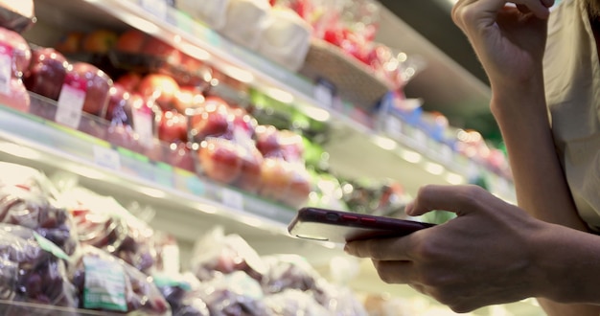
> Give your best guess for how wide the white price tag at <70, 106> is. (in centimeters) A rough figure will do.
Approximately 4 cm
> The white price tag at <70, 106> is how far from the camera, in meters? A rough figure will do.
Approximately 1.70 m
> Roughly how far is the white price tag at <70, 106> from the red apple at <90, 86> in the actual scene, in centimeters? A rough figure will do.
Approximately 5 cm
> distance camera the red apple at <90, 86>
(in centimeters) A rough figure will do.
Approximately 174 cm
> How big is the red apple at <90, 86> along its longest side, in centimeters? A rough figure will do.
Approximately 8 cm
